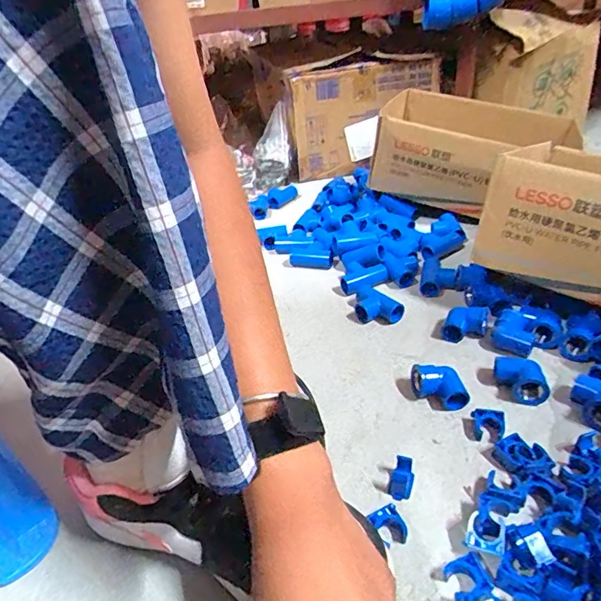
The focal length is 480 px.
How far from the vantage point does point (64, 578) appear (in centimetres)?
36.9

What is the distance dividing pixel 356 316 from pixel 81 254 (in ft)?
1.47

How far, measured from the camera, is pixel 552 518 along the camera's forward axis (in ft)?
1.18

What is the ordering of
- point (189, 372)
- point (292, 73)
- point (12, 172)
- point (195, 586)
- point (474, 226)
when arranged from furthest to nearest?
point (292, 73) > point (474, 226) > point (195, 586) > point (189, 372) > point (12, 172)

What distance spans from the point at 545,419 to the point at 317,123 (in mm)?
750

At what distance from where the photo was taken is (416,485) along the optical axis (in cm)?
40.3

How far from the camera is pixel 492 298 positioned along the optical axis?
0.59m

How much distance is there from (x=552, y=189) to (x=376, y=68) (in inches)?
24.20

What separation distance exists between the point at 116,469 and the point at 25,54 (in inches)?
9.73

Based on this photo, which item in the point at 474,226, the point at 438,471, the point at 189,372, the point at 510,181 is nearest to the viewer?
the point at 189,372

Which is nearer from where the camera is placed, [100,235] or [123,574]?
[100,235]

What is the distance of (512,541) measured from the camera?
13.54 inches

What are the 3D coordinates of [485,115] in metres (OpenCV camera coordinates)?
(0.305, -0.304, 0.790)

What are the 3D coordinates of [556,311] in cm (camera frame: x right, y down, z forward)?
(28.7, 1.3, 53.8)

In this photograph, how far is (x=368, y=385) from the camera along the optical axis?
20.19 inches

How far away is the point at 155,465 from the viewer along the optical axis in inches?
11.98

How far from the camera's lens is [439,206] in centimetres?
78.6

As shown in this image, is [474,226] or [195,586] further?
[474,226]

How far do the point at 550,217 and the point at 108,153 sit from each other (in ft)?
1.50

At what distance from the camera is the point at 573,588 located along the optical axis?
0.32 m

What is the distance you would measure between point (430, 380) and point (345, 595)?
0.876ft

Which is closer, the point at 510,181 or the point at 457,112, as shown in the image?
the point at 510,181

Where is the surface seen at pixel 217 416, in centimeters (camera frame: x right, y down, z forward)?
(-3.5, 4.9, 20.1)
